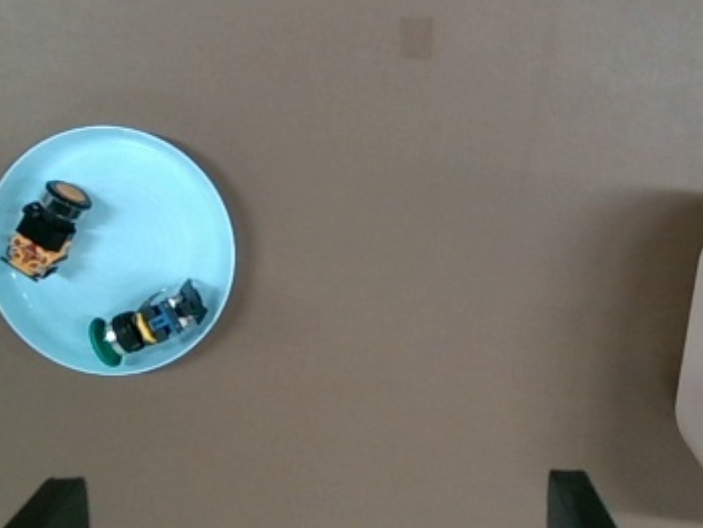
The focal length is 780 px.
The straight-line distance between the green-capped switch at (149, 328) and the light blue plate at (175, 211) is 9 centimetres.
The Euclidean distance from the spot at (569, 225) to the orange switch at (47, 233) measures 38 centimetres.
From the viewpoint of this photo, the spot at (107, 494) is 63 centimetres away.
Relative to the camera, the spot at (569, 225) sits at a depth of 57 centimetres.
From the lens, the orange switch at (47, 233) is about 56 centimetres away.
